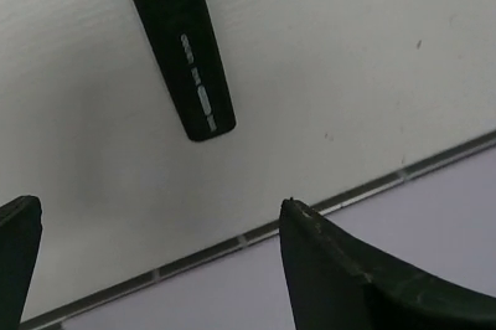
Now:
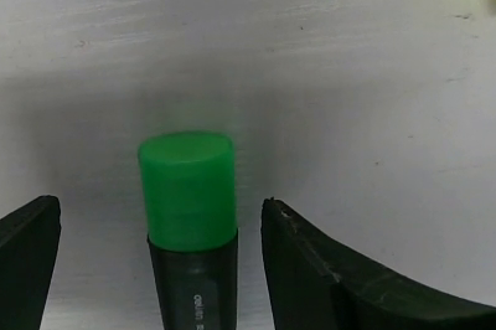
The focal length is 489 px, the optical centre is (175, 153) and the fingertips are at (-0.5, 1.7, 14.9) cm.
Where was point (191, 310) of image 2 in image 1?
[183, 58]
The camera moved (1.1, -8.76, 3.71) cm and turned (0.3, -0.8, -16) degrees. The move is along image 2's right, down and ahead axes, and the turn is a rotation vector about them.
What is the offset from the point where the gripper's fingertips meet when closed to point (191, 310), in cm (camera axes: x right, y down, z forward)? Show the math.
In image 1: (183, 58)
Lens distortion: small
With the camera's turn undone = (183, 58) rotated by (-0.3, 0.8, 16) degrees = (215, 67)
Shift in y = 67 - 310 = -243 px
Pixels from centre = 67 - 153 = -86 px
Depth = (focal length * move down - pixels from centre * move ahead) / shift = (489 * (-8.76) - (-86) * 3.71) / (-243) = (-4283.64 - (-319.06)) / (-243) = -3964.58 / (-243) = 16.3 cm
Right of the camera = (x - centre x) * depth / focal length = (191 - 175) * 16.3 / 489 = 0.5 cm
Down from the camera = (y - centre y) * depth / focal length = (310 - 153) * 16.3 / 489 = 5.2 cm
From the fingertips = (right, down, depth) - fingertips = (0.5, 5.2, 16.3) - (-0.5, 1.7, 14.9) = (1.0, 3.5, 1.4) cm
Would the fingertips close on that exact spot? no
